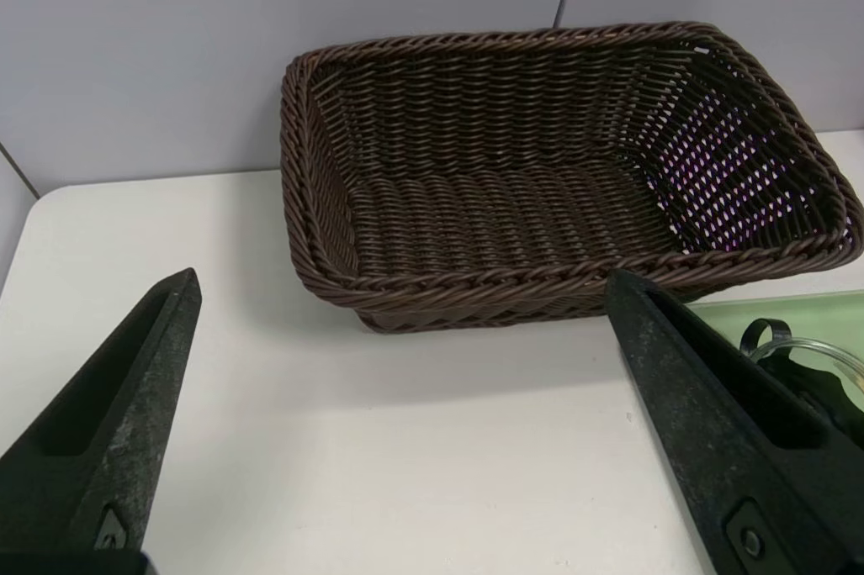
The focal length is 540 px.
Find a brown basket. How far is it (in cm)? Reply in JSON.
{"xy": [513, 162], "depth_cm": 41.9}
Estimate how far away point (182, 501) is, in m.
0.303
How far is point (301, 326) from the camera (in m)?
0.362
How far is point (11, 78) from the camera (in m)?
0.360
